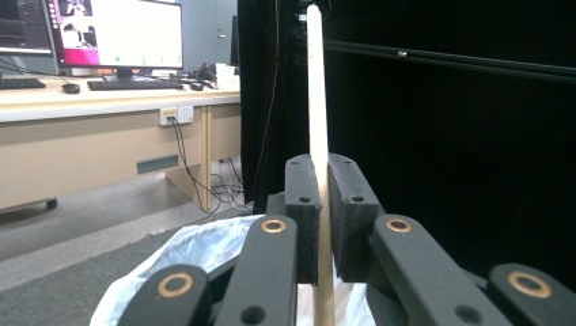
So how far away from us is the surface at [428, 171] in this picture? Use millimeters.
1090 mm

what is distance of the surface at [167, 231] to the camera
Use millimeters.
1622 mm

Depth of the surface at [103, 243] from the viewer? Use millimeters.
1482 mm

Depth reading at the surface at [265, 110]? Use millimeters.
1454 mm

Where along the depth axis is the surface at [535, 93], counting from the camera? Use millimeters.
818 mm

Could you estimate how far the surface at [466, 158] is from the camera? Use millimeters.
985 mm

Report the depth value at the surface at [541, 140]. Use millimeters.
834 mm

